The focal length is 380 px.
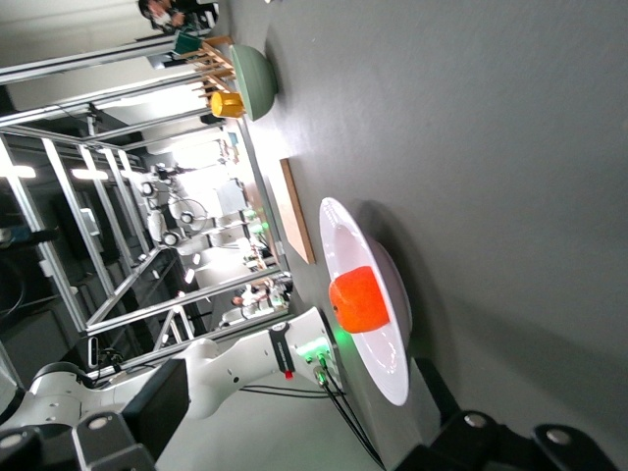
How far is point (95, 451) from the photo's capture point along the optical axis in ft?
0.313

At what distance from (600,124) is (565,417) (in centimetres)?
14.2

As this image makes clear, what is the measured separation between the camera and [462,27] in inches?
6.84

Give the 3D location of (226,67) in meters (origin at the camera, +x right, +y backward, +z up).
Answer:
(-0.258, -1.067, 0.479)

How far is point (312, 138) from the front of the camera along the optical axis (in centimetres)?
52.7

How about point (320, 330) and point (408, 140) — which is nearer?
point (408, 140)

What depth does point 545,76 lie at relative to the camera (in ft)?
0.457

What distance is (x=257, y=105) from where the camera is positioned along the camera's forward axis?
657 mm

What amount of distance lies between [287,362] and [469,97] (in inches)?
33.66

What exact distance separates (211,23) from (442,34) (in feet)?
4.780

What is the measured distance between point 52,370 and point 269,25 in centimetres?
93.1

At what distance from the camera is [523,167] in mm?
163

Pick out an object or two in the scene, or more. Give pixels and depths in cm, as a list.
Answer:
- plate (392, 379): 37.0 cm
- orange (357, 300): 36.2 cm

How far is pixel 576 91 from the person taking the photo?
0.129 metres

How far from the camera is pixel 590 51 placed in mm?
121

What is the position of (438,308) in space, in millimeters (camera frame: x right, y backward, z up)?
(92, -290, -55)

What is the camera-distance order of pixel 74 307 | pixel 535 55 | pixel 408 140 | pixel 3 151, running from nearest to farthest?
pixel 535 55 → pixel 408 140 → pixel 3 151 → pixel 74 307

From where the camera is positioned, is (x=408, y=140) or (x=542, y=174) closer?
(x=542, y=174)
